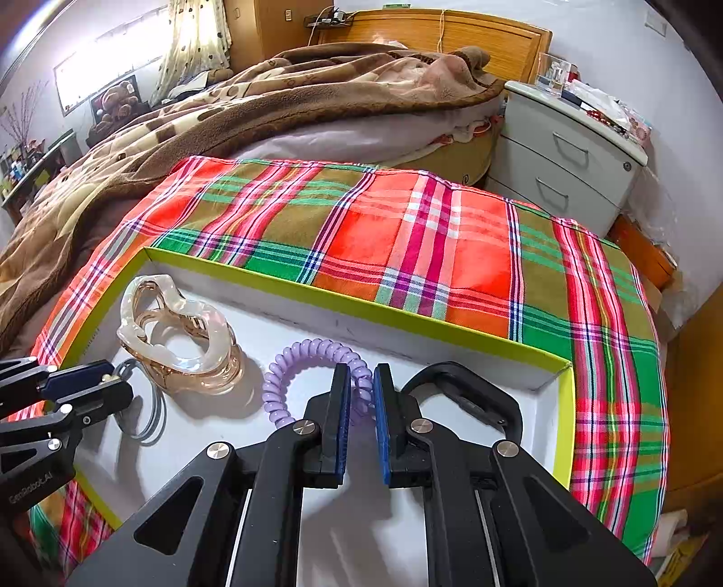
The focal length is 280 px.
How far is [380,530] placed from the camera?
0.091 m

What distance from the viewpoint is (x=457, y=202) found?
8.26 inches

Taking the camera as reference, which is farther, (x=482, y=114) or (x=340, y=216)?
(x=482, y=114)

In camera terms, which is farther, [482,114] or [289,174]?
[482,114]

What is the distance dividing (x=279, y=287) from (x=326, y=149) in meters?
0.367

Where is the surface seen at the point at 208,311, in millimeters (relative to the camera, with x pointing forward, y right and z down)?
(118, -71, 4)

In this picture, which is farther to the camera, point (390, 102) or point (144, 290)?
point (390, 102)

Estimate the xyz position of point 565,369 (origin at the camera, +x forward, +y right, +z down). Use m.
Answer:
(0.103, 0.098, 0.032)

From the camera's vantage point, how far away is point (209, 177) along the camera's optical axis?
0.844 ft

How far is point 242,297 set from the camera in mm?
150

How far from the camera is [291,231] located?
0.189m

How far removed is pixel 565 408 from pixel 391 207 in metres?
0.175

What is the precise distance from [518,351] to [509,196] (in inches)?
29.15

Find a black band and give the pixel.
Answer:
[475,393]

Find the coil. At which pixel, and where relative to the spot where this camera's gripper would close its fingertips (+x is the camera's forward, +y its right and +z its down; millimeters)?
(307, 352), offset (9, -27, -11)

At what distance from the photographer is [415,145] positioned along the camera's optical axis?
1.628ft

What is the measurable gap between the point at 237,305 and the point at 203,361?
0.183 feet

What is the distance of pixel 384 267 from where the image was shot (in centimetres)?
17.2

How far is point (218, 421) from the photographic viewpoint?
119 millimetres
